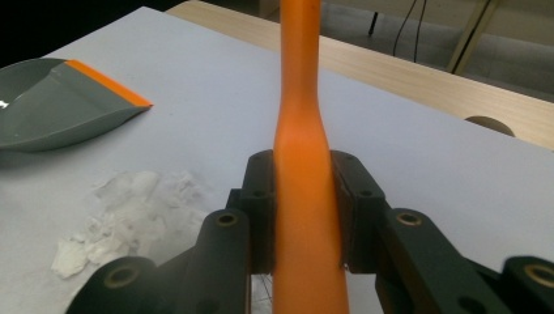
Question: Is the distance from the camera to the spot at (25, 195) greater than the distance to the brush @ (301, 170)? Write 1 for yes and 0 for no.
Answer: 1

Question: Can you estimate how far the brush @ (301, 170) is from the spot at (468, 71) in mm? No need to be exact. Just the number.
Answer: 1511

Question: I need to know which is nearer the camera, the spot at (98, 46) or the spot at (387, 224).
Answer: spot at (387, 224)

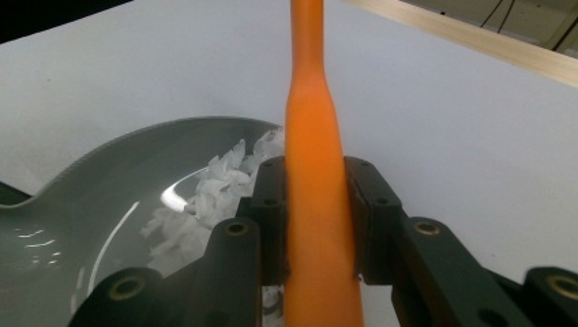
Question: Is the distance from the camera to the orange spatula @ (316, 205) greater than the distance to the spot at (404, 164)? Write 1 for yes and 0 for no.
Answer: 0

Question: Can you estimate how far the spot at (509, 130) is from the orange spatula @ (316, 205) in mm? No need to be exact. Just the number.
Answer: 214

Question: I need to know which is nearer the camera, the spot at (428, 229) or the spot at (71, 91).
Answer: spot at (428, 229)

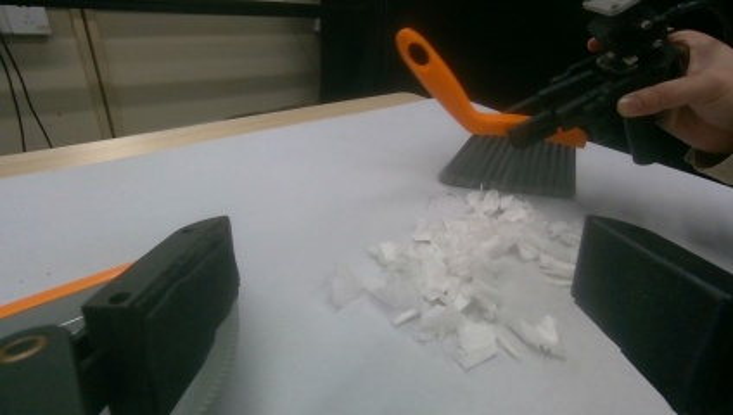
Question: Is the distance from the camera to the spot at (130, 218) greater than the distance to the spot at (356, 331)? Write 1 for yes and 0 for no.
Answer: 1

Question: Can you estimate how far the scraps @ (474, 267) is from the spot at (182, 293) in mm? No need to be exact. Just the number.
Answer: 234

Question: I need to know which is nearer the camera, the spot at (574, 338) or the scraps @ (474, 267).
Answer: spot at (574, 338)

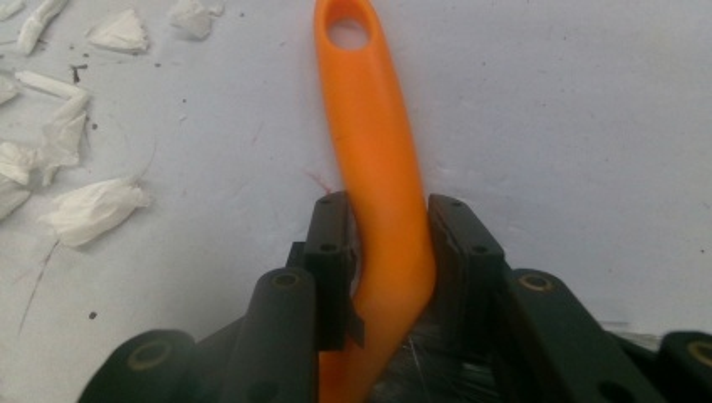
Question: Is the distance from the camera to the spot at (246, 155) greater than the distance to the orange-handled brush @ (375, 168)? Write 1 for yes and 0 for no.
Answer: 1

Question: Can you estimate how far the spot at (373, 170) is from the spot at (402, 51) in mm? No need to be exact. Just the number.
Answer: 65

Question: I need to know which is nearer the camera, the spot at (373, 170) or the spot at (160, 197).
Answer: spot at (373, 170)

